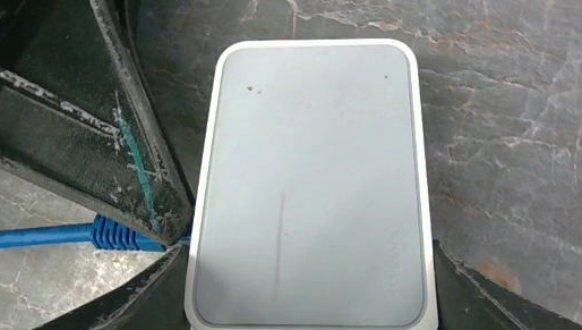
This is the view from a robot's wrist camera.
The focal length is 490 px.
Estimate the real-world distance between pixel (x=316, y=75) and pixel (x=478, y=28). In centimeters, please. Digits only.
8.3
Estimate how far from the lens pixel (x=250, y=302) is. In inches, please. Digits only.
5.1
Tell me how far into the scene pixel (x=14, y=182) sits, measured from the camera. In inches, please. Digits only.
8.4
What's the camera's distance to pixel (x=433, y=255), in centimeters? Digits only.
13.2
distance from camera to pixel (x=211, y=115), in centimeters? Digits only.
16.1
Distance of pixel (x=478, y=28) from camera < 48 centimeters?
yes
